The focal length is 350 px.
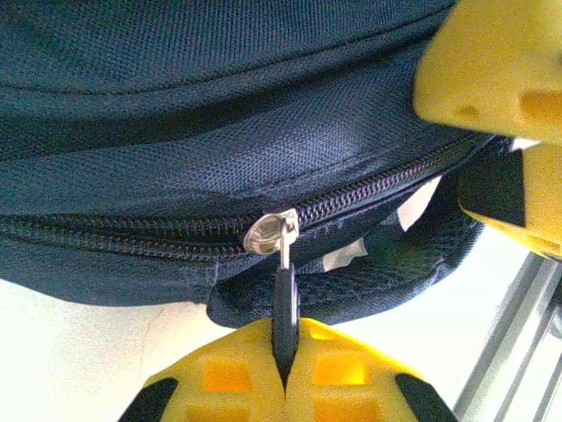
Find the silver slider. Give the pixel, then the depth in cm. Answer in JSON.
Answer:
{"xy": [266, 235], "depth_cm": 9.0}

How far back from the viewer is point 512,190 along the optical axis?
114 millimetres

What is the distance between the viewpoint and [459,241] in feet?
0.410

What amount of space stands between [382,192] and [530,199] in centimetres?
5.5

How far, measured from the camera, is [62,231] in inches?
3.28

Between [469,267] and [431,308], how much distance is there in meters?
0.041

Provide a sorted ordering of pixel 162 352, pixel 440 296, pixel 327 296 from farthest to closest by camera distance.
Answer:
1. pixel 440 296
2. pixel 162 352
3. pixel 327 296

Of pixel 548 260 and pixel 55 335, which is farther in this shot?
pixel 548 260

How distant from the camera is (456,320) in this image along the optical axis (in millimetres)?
205

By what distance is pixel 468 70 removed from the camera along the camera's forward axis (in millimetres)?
66

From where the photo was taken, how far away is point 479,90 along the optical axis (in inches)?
2.52

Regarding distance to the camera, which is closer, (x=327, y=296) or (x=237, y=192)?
(x=237, y=192)

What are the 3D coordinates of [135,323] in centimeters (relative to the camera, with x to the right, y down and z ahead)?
(-5.8, 4.4, 13.6)

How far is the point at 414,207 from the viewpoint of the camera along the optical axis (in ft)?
0.663

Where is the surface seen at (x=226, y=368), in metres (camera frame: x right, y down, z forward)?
(-0.012, 0.033, 0.072)

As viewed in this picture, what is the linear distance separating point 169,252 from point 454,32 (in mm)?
83

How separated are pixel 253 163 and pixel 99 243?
0.044 meters

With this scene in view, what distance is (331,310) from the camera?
0.113 meters
